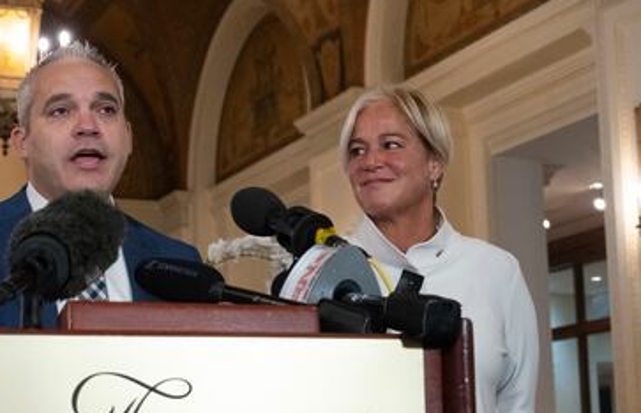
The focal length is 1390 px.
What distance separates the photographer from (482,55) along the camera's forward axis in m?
9.12

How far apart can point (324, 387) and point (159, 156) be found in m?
12.8

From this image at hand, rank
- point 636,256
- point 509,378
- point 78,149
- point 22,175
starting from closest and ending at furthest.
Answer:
point 78,149
point 509,378
point 636,256
point 22,175

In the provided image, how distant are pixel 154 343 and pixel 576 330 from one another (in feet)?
51.8

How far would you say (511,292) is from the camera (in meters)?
2.20

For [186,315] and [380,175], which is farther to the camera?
[380,175]

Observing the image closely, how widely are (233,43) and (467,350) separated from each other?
38.7 feet

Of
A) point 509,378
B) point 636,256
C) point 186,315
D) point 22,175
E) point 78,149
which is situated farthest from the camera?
point 22,175

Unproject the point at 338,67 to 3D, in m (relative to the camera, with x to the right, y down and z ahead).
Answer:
(0.13, -1.03, 10.39)

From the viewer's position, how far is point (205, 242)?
13.7m

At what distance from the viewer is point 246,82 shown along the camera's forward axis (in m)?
12.9

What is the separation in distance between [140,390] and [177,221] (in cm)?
1255

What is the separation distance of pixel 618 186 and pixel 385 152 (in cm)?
537

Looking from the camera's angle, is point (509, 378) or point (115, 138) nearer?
point (115, 138)

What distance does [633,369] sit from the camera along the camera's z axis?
724 cm

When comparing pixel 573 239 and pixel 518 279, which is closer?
pixel 518 279

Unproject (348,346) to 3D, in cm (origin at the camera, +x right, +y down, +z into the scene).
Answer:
(3, 13, 133)

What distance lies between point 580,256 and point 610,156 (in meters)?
9.37

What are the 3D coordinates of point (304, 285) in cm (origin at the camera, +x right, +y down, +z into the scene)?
(-2, 9, 162)

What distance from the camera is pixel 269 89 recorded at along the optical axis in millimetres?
12424

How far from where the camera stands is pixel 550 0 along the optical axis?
8.50 m

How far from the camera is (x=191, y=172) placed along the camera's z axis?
1358cm

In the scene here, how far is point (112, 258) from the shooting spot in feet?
4.63
